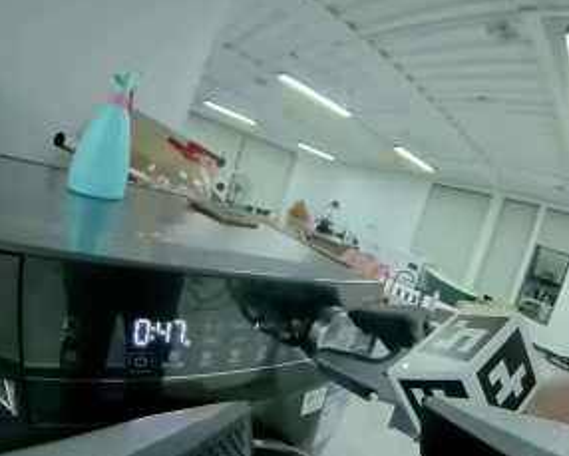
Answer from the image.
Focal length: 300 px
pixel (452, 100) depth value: 10 ft
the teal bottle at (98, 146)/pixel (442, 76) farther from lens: Pixel (442, 76)
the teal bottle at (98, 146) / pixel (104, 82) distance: 4 ft
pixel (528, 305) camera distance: 13 ft
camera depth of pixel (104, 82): 4 ft
